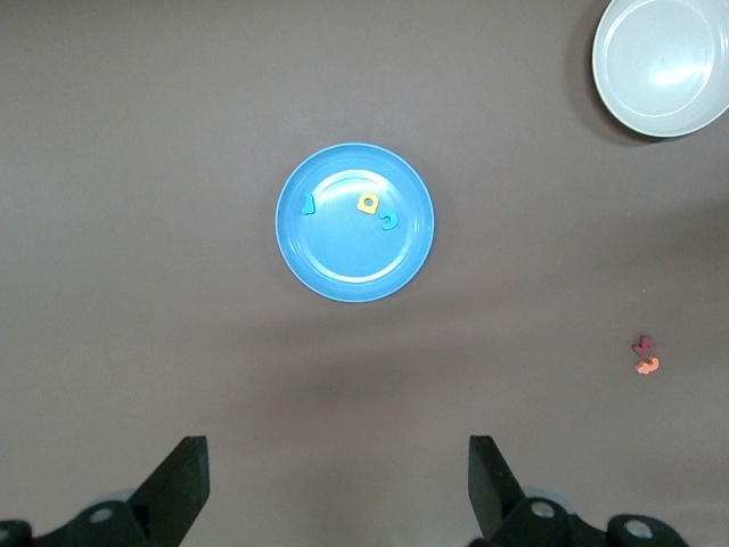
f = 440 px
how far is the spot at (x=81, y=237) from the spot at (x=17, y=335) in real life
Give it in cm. 16.2 centimetres.
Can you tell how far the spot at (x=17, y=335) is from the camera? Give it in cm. 58.4 centimetres.
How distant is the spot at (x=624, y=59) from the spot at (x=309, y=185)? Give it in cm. 42.7 centimetres.
